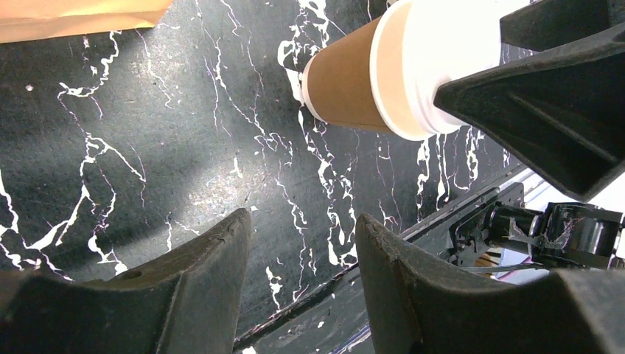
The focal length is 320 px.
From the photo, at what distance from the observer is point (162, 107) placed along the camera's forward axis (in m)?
0.204

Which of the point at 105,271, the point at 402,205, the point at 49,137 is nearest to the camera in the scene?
the point at 49,137

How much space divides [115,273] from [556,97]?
0.249m

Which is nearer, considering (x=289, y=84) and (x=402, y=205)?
(x=289, y=84)

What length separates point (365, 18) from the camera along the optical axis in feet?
0.959

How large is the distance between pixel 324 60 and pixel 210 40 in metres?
0.081

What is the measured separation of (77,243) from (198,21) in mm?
158

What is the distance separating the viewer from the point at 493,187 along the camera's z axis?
1.546ft

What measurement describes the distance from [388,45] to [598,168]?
0.109 meters

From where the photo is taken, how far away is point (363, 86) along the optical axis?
18.9 cm

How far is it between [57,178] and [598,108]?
0.256 m

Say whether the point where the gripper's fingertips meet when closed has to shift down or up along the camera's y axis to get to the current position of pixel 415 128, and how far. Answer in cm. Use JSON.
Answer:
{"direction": "up", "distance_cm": 4.8}

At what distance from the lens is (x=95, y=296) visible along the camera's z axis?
0.139ft

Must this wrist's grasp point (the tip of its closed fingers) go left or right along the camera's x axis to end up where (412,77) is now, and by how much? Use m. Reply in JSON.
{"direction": "right", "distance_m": 0.058}

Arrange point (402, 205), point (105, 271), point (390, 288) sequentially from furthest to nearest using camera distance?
1. point (402, 205)
2. point (105, 271)
3. point (390, 288)

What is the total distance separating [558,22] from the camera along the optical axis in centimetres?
17.7

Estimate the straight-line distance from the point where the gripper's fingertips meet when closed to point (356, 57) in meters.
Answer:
0.108

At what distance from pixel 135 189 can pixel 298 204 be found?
0.126 m

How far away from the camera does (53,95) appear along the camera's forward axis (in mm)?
172

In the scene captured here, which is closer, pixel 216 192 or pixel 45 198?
pixel 45 198

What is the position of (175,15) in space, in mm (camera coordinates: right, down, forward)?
(-84, -105, 202)

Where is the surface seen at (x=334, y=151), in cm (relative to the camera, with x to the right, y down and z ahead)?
(2.5, -2.6, 28.9)

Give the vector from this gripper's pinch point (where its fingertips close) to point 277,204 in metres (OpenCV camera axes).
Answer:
(-0.022, 0.002, 0.112)

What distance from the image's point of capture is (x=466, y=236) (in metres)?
0.435

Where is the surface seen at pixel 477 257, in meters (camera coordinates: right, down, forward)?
(0.249, 0.112, 0.459)

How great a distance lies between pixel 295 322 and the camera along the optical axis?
0.290 m

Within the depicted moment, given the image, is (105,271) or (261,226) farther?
(261,226)
